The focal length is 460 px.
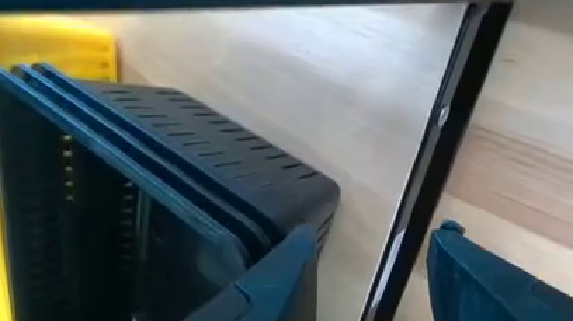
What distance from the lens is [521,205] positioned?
0.17m

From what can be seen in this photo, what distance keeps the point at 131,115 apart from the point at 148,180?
2.8 cm

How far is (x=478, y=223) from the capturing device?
0.595 feet

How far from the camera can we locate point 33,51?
7.21 inches

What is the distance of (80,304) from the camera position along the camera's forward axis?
0.21m

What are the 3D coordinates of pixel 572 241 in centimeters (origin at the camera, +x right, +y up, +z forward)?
(10.8, -3.1, 16.1)

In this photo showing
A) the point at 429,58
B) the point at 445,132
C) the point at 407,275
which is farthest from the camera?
the point at 407,275

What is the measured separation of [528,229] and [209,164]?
124mm

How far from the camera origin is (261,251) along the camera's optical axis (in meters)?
0.12

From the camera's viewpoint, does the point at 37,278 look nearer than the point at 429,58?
No

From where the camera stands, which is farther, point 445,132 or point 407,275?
point 407,275

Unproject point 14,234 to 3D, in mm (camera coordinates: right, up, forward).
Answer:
(-99, -27, 176)

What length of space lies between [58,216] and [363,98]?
0.418ft

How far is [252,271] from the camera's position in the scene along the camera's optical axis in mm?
79

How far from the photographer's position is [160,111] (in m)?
0.16

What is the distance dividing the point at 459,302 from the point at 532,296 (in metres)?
0.02

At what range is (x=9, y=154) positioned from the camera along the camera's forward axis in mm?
166

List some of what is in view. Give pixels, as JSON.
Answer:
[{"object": "black baskets", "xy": [142, 180]}]
